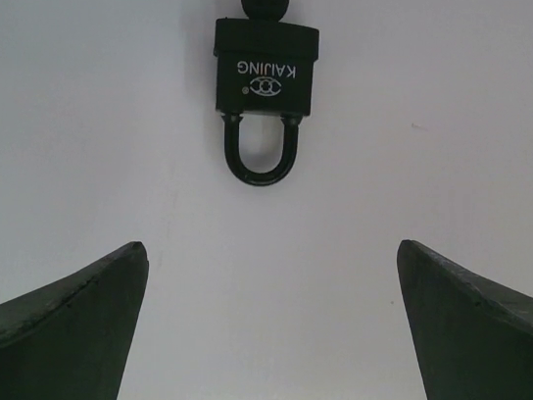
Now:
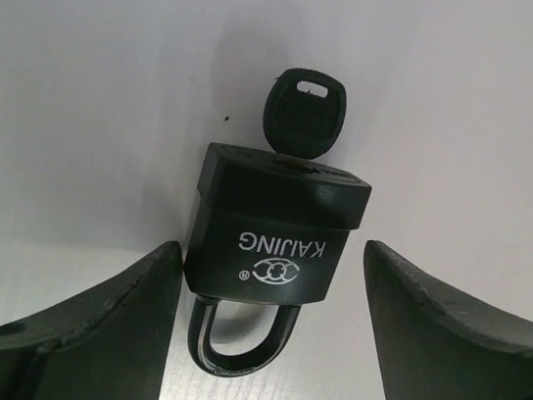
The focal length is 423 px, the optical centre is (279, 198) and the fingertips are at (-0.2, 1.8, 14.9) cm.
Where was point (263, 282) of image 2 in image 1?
[258, 94]
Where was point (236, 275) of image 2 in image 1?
[240, 90]
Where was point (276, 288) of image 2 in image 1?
[270, 100]
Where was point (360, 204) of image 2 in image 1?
[314, 42]
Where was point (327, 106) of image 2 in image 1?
out of view
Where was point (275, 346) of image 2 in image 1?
[289, 159]
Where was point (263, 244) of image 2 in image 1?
[252, 68]
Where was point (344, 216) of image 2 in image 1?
[305, 49]
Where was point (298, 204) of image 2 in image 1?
[269, 40]
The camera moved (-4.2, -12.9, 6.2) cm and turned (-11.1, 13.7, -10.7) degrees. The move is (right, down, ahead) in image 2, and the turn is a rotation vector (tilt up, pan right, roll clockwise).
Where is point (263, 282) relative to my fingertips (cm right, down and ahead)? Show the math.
In image 1: (258, 94)
Lens distortion: small
With the camera's turn undone = (258, 94) rotated by (11.1, -13.7, 10.7) degrees = (179, -17)
Disparity in y = -17 − 282 = -299 px
Pixels from centre = -17 − 198 = -215 px
Depth = (focal length × move down − pixels from centre × move ahead) ÷ disparity = (423 × (-12.9) − (-215) × 6.2) ÷ (-299) = (-5456.7 − (-1333)) ÷ (-299) = -4123.7 ÷ (-299) = 13.8 cm
Right of the camera = (x − centre x) × depth ÷ focal length = (263 − 279) × 13.8 ÷ 423 = -0.5 cm
Down from the camera = (y − centre y) × depth ÷ focal length = (282 − 198) × 13.8 ÷ 423 = 2.7 cm
Offset = (right, down, depth) − fingertips = (-0.5, 2.7, 13.8) − (-0.2, 1.8, 14.9) = (-0.3, 0.9, -1.1) cm
Between the fingers? yes
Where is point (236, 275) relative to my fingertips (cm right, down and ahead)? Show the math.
In image 1: (240, 90)
Lens distortion: small
With the camera's turn undone = (240, 90) rotated by (11.1, -13.7, 10.7) degrees = (159, -27)
Disparity in y = -27 − 275 = -302 px
Pixels from centre = -27 − 198 = -225 px
Depth = (focal length × move down − pixels from centre × move ahead) ÷ disparity = (423 × (-12.9) − (-225) × 6.2) ÷ (-302) = (-5456.7 − (-1395)) ÷ (-302) = -4061.7 ÷ (-302) = 13.4 cm
Right of the camera = (x − centre x) × depth ÷ focal length = (236 − 279) × 13.4 ÷ 423 = -1.4 cm
Down from the camera = (y − centre y) × depth ÷ focal length = (275 − 198) × 13.4 ÷ 423 = 2.4 cm
Offset = (right, down, depth) − fingertips = (-1.4, 2.4, 13.4) − (-0.2, 1.8, 14.9) = (-1.2, 0.6, -1.5) cm
Between the fingers? yes
